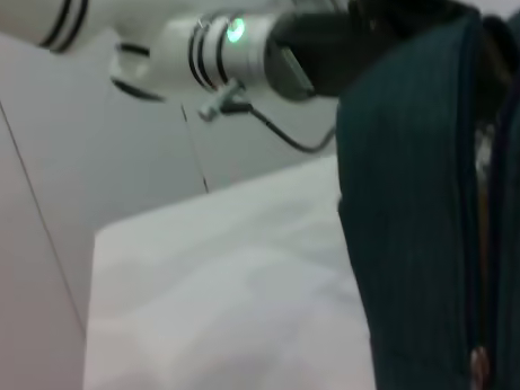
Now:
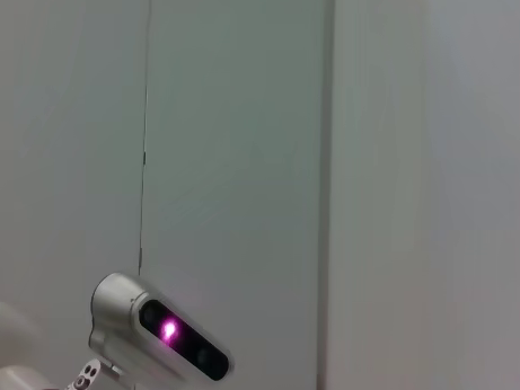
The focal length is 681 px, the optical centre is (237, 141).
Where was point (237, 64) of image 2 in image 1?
out of view
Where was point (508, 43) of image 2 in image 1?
out of view
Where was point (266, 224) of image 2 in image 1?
out of view
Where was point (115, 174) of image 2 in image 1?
out of view
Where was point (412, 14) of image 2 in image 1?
out of view
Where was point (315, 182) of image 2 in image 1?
out of view
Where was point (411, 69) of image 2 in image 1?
out of view
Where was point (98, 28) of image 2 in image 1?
out of view
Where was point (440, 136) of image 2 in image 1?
out of view
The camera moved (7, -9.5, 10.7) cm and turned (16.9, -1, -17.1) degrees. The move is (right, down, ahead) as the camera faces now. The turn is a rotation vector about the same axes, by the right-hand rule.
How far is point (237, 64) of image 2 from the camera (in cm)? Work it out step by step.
Match in image 1: out of view, so can't triangulate
Estimated depth ≈ 140.0 cm
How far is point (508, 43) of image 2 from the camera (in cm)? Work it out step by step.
Match in image 1: out of view, so can't triangulate
Estimated depth ≈ 72.6 cm
